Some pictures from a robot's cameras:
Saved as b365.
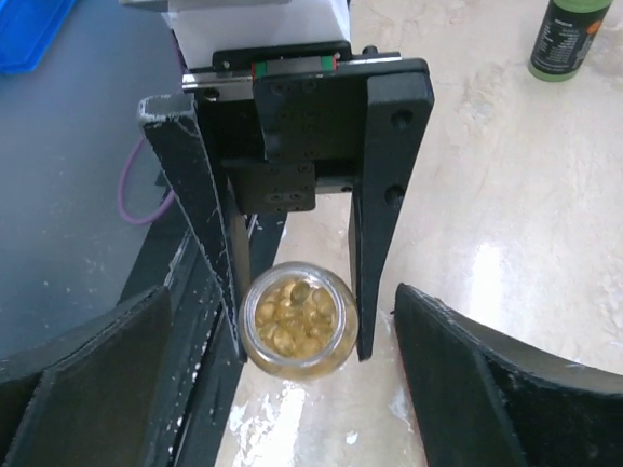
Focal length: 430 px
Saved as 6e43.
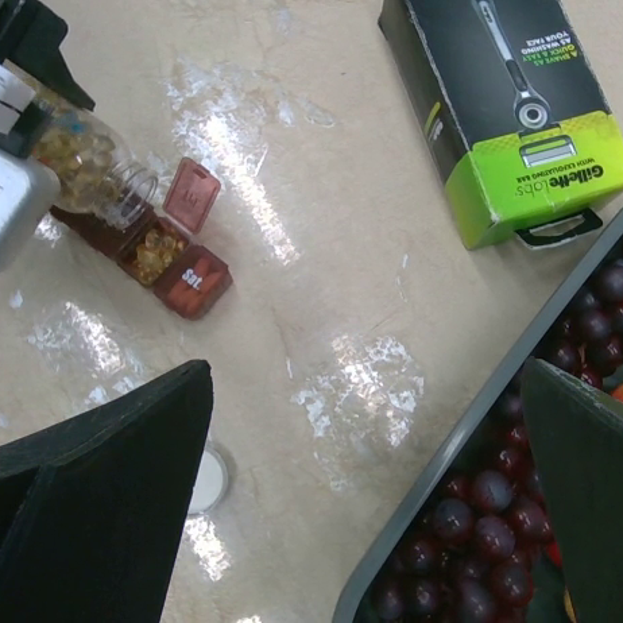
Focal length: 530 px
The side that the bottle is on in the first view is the right.
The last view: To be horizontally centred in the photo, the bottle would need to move right.
